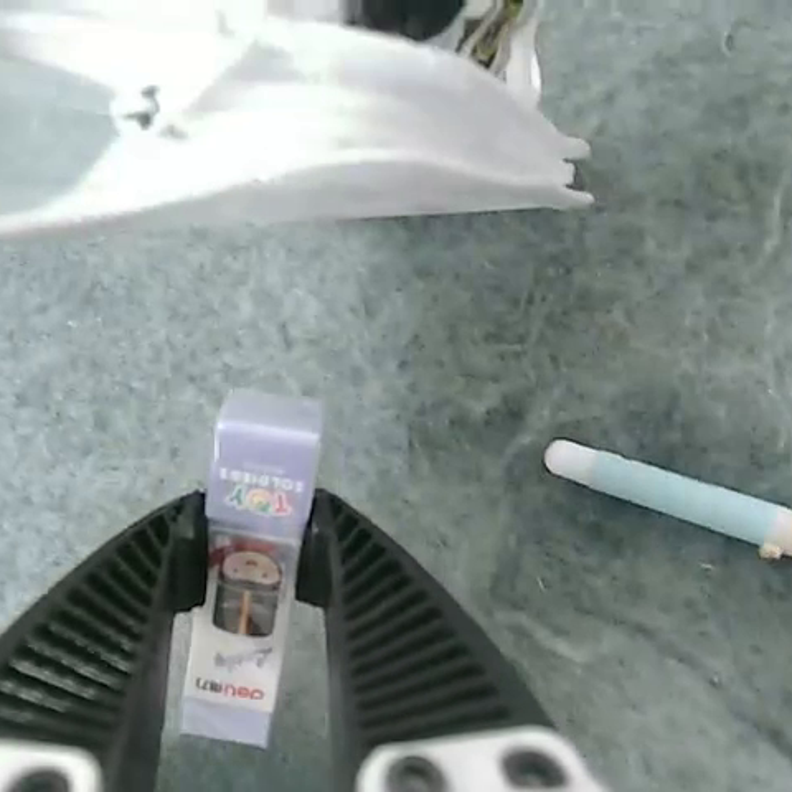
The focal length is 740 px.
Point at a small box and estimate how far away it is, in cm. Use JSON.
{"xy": [264, 447], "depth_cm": 12.1}
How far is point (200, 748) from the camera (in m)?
0.265
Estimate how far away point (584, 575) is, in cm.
22.6
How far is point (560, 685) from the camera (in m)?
0.221
